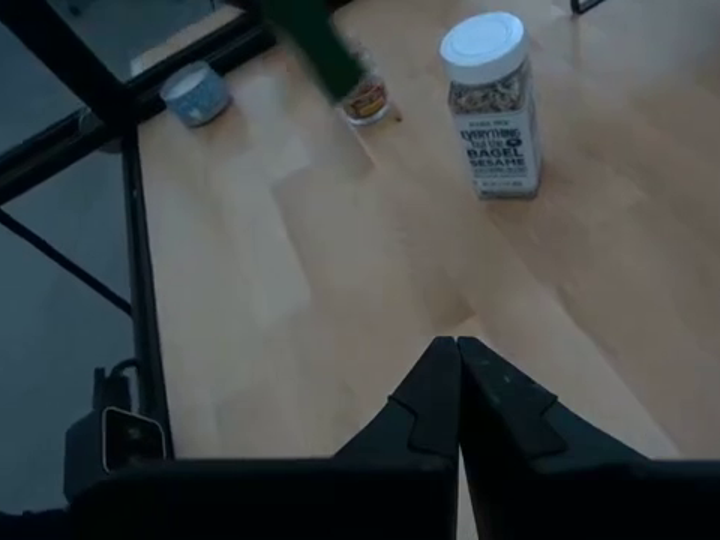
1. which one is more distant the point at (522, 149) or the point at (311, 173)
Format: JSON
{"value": "point at (311, 173)"}
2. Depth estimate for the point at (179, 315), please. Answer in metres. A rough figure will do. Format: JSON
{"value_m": 0.39}
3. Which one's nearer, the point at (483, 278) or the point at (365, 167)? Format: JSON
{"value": "point at (483, 278)"}
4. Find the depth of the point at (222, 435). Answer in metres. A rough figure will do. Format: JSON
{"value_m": 0.31}
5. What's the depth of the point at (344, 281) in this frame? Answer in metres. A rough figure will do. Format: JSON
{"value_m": 0.34}
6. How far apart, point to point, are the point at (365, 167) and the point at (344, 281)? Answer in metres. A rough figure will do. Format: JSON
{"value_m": 0.11}
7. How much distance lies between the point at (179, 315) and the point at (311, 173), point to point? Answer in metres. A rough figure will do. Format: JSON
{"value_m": 0.16}
